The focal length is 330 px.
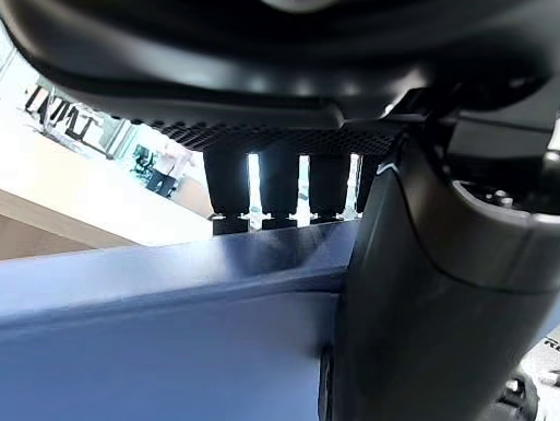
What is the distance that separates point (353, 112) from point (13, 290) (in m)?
0.08

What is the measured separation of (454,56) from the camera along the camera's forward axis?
4.7 centimetres

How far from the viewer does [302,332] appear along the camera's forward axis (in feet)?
0.29

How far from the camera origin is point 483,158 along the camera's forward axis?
0.05 m

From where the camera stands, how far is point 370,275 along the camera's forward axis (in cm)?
6.3

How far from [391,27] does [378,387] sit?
0.07 m

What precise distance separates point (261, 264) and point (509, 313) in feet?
0.18

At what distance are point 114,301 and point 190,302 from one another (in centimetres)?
1.5

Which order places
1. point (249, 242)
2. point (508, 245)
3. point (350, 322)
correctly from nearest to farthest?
point (508, 245) < point (350, 322) < point (249, 242)

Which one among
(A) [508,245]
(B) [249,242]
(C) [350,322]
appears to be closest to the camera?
(A) [508,245]

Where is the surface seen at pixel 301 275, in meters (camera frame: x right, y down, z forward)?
(0.005, 0.016, 0.081)

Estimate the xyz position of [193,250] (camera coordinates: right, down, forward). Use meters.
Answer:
(-0.023, 0.011, 0.090)

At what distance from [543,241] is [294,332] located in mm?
62

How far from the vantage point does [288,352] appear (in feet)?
0.30

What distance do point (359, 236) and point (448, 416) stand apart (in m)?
0.04

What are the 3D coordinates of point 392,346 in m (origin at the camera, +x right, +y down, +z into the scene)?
(0.022, 0.026, 0.062)

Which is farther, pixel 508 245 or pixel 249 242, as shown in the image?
pixel 249 242

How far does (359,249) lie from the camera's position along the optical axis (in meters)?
0.07

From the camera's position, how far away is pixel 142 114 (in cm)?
6.4

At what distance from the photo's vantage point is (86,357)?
3.00 inches

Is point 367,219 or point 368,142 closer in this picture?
point 367,219

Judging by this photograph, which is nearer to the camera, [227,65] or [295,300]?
[227,65]

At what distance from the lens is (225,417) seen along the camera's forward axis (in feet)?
0.33
